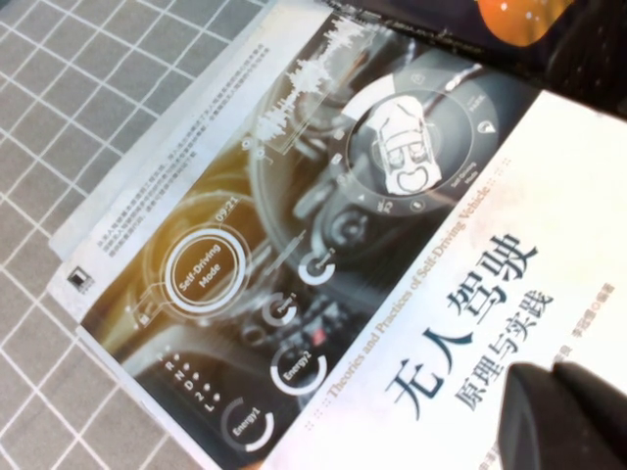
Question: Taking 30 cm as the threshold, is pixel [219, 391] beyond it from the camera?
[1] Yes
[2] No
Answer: [2] No

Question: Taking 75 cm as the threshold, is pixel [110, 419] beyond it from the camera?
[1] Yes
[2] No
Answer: [2] No

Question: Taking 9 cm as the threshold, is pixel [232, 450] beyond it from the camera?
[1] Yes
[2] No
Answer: [1] Yes

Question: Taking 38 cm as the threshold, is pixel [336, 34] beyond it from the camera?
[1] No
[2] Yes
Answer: [1] No

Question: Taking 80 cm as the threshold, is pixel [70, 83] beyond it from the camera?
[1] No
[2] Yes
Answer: [1] No

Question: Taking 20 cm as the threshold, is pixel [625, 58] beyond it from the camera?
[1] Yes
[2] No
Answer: [1] Yes

